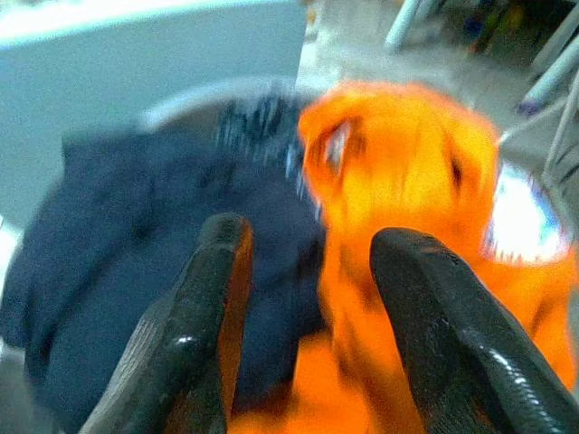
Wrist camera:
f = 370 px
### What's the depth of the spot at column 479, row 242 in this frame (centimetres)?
Somewhere near 20 centimetres.

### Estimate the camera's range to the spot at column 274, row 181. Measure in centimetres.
I'd estimate 25 centimetres.

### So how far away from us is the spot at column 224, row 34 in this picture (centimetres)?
I'd say 36 centimetres.

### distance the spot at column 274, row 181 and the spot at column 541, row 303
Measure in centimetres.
Approximately 17 centimetres.

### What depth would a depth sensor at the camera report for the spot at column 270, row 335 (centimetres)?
18 centimetres from the camera.

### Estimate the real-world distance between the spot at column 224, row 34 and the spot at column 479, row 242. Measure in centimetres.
It's about 31 centimetres.

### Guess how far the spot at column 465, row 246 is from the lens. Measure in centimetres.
19 centimetres, roughly.

